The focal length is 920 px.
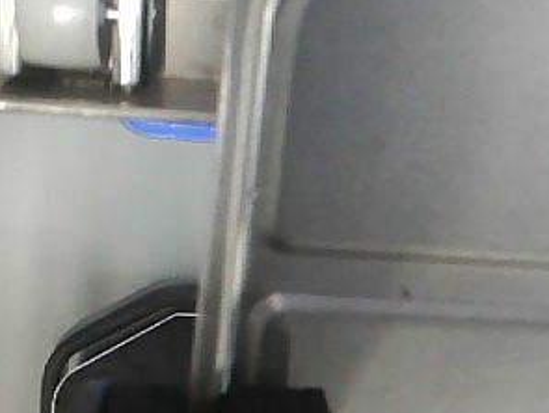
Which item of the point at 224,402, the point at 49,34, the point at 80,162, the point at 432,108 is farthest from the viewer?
the point at 80,162

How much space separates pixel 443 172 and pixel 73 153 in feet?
2.684

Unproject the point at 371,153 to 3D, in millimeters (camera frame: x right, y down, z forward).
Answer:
(14, -7, 132)

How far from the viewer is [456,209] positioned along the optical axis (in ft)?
0.451

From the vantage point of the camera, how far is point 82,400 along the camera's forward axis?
110 millimetres

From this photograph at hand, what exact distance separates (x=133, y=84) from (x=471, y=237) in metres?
0.125

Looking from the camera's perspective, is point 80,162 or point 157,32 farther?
point 80,162

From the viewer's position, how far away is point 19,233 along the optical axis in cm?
93.9

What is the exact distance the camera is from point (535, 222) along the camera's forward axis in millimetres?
140

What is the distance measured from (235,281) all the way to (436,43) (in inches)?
1.66

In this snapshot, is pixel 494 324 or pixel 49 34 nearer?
pixel 494 324

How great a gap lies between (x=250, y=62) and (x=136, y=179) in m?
0.837

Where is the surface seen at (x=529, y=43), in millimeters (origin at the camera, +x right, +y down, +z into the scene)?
(34, -22, 131)

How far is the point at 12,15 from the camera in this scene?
0.227 m

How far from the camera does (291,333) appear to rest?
0.136m

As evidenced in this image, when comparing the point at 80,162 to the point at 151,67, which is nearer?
the point at 151,67

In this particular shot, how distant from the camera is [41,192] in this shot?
0.931 m

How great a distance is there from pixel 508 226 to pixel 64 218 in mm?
840

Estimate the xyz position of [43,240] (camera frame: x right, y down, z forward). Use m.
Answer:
(-0.242, 0.036, 0.942)

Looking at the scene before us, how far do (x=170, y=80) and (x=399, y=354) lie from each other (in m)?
0.129

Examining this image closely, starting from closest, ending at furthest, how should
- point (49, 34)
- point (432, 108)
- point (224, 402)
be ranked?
point (224, 402), point (432, 108), point (49, 34)

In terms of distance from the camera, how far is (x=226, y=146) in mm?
120

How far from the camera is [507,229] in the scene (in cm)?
14.0
